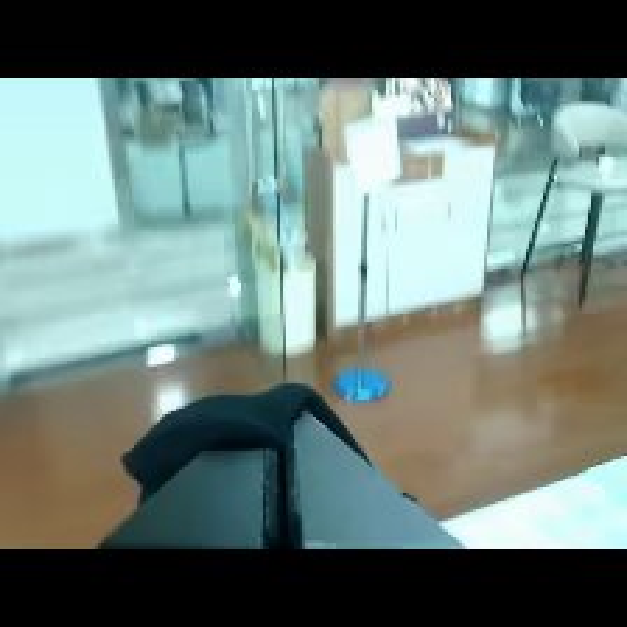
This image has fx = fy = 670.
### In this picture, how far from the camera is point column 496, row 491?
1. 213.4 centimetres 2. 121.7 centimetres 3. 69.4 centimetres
1

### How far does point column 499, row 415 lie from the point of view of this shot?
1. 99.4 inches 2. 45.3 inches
1

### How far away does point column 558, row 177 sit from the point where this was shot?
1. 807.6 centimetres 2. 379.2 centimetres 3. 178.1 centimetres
2

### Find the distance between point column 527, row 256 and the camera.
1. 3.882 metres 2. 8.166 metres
1

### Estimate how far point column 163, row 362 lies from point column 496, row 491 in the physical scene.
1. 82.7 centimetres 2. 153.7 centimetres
2

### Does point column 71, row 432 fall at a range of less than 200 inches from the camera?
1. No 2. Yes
2

